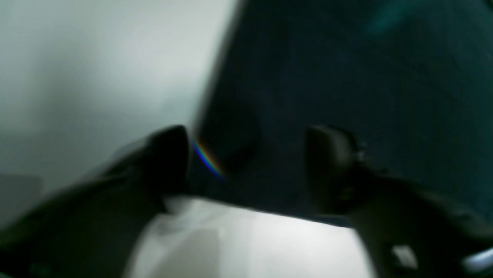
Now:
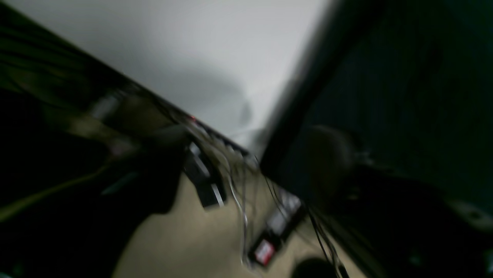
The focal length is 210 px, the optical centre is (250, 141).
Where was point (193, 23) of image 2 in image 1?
out of view
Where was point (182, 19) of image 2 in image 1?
out of view
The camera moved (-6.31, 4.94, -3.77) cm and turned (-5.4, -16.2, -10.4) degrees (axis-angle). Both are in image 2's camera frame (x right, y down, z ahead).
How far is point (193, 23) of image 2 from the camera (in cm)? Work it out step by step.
Match in image 1: out of view, so can't triangulate
Depth by eye ≈ 14.3 cm
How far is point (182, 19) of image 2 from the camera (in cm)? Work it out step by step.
Match in image 1: out of view, so can't triangulate
Depth by eye ≈ 14.2 cm
